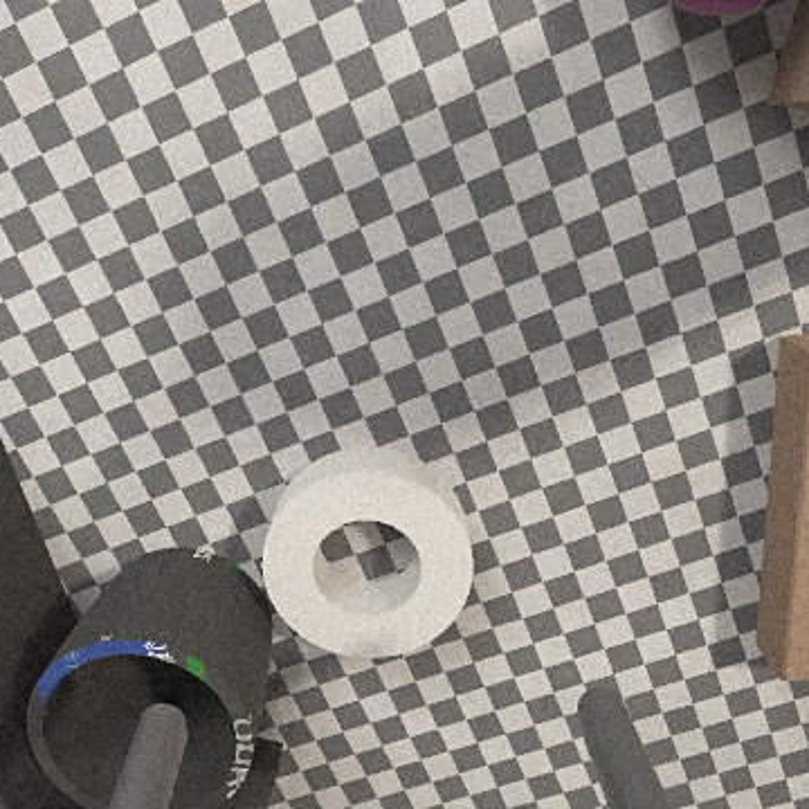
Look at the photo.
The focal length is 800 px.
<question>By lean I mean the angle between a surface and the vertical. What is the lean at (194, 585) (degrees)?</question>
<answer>3 deg</answer>
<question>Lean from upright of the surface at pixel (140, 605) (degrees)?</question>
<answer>1 deg</answer>
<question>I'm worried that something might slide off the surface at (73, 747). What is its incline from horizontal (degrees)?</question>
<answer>90 deg</answer>
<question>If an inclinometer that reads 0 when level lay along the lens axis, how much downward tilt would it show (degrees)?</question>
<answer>71 deg</answer>
